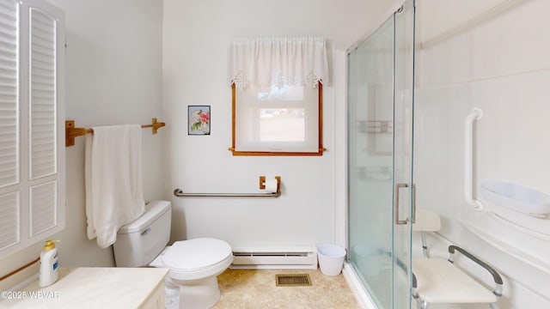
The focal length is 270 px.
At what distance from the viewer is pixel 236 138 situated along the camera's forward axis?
2486 millimetres

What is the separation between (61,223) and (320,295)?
1.74 meters

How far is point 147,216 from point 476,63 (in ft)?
7.80

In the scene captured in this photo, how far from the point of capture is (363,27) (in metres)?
2.51

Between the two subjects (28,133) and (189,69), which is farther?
(189,69)

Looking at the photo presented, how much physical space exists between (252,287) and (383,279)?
1021 millimetres

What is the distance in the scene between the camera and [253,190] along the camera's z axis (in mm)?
2541

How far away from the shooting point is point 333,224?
2.53m

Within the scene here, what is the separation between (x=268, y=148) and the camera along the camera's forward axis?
247 centimetres

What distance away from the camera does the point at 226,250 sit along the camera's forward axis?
1977mm

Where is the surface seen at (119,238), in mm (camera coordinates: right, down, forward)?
(-995, 535, 1749)

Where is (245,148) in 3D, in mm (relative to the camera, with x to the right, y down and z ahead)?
(-268, -51, 2480)

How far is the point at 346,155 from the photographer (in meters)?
2.46

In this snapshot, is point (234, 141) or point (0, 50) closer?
point (0, 50)

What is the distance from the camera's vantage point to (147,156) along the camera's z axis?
2295mm

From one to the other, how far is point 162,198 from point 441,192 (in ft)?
7.62

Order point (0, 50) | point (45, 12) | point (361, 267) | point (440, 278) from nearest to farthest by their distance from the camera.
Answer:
point (0, 50) < point (45, 12) < point (440, 278) < point (361, 267)

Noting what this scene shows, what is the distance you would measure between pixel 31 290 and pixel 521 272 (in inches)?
90.7

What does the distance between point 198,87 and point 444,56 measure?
2.00 m

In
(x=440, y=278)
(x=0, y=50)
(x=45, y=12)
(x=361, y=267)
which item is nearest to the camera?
(x=0, y=50)

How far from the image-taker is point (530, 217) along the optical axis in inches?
53.6

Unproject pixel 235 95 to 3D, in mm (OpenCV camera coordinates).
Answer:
(-351, -529, 2463)

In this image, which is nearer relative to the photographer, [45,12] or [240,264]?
[45,12]
